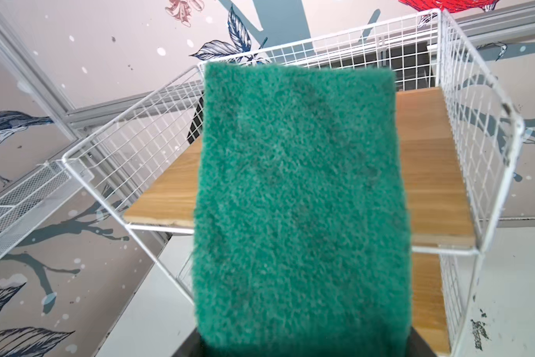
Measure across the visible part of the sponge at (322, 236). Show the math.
Actual span ≈ 6.7 cm
Edges: (193, 239), (410, 235)
Span in pixels = sqrt((410 - 193)^2 + (239 - 235)^2) = 217 px
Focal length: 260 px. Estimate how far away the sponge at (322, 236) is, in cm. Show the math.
Distance = focal length * actual span / span in pixels = 260 * 6.7 / 217 = 8.0 cm
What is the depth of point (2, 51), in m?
0.548
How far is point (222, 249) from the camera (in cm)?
7.9
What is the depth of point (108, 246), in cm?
73.6
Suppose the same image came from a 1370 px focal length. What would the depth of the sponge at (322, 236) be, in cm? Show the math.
Distance = focal length * actual span / span in pixels = 1370 * 6.7 / 217 = 42.3 cm
